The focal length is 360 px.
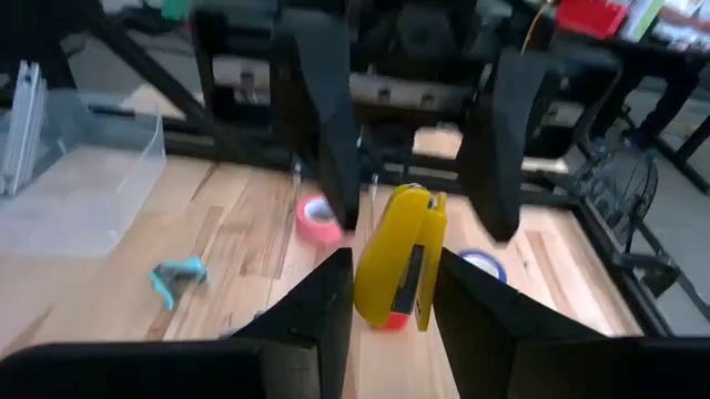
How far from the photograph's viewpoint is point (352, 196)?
104mm

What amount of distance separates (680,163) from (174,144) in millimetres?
3354

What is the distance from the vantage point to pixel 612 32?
6.055 feet

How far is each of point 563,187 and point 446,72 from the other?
491 millimetres

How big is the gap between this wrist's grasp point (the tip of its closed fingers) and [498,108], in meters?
0.071

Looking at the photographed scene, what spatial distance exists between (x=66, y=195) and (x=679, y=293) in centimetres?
227.4

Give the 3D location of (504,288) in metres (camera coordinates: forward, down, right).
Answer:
(0.077, 0.019, 0.031)

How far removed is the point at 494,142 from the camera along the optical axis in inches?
4.94

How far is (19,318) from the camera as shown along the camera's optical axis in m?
0.310

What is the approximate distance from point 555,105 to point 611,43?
229.5 cm

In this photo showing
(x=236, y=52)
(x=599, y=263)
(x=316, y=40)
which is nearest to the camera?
(x=316, y=40)

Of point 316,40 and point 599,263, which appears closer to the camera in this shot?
point 316,40

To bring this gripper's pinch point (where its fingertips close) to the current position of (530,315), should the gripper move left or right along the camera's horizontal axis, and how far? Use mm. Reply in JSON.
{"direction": "right", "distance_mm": 20}

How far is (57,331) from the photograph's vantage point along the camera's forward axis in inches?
12.05

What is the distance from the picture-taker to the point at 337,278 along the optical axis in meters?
0.083

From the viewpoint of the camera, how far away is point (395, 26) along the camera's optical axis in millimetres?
155

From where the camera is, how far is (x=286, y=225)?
442 mm

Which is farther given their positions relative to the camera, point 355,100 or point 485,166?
point 355,100

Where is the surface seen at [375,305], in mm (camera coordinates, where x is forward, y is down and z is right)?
(100, 29, 4)

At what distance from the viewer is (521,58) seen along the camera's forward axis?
13.9 cm

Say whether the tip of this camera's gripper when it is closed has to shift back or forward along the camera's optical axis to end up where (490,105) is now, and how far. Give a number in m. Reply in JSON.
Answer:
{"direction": "forward", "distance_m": 0.027}

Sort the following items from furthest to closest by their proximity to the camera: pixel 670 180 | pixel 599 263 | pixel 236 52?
pixel 670 180, pixel 599 263, pixel 236 52

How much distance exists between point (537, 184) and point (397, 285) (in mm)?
554

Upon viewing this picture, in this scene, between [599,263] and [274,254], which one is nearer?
[274,254]

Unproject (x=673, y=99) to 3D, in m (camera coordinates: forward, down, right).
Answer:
(2.501, -0.718, 2.190)

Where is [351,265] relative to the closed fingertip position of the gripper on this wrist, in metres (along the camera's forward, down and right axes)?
(-0.015, -0.002, -0.013)

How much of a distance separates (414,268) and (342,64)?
0.254 ft
